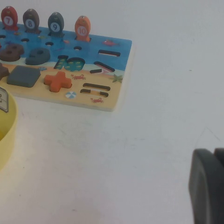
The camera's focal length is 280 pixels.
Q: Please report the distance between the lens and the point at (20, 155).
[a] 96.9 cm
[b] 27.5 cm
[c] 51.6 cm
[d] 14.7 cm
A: b
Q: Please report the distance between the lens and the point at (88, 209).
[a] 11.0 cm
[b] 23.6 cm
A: b
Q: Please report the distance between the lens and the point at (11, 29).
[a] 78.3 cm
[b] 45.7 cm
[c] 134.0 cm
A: b
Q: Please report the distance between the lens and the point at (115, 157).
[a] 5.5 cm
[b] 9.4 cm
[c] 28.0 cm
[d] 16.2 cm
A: c
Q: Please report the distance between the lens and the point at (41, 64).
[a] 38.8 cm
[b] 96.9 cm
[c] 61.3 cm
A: a
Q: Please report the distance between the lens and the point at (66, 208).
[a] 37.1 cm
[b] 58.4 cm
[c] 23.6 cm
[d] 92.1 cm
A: c
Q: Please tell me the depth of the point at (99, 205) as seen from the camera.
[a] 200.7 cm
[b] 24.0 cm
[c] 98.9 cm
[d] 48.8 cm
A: b
